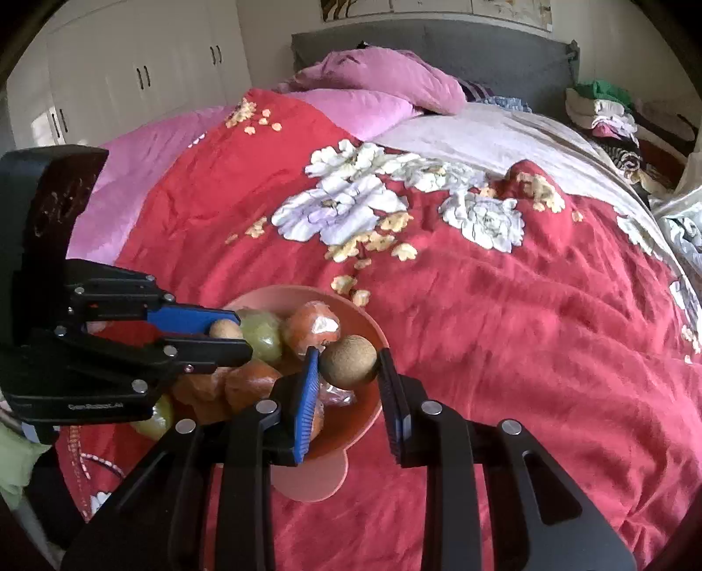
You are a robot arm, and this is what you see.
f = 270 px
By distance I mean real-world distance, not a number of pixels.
Point (476, 307) and point (313, 155) sit about 37.2cm from each other.
The extra depth of point (305, 65) over point (476, 307) is 141.7cm.
The distance from the camera to point (313, 155) is 42.1cm.
Going straight from point (487, 403) to point (442, 367) covers 3.9cm.
Between point (540, 331) and point (420, 217), the greater distance from the camera belongs to point (420, 217).
The actual distance between point (540, 331) and point (420, 217) is close to 17.4cm.
The camera sees point (442, 367) at a depth of 16.4cm.
In camera coordinates, point (487, 403) has a depth of 13.8cm.
